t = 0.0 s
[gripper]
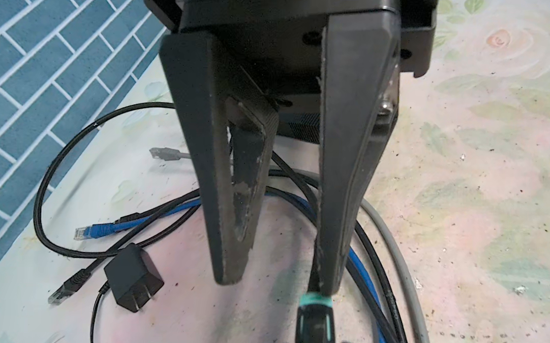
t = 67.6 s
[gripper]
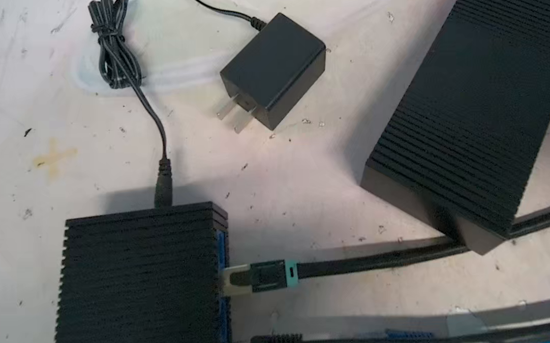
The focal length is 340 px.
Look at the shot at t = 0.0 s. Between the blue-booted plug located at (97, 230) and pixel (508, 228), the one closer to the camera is pixel (508, 228).
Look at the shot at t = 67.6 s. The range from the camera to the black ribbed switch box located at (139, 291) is 15.1 cm.
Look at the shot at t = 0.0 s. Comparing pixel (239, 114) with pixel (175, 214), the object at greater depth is pixel (175, 214).
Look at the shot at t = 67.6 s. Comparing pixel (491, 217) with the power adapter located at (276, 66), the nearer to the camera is pixel (491, 217).
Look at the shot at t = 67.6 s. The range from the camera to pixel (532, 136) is 14.5 cm.
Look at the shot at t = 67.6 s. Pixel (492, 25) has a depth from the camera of 17.0 cm.
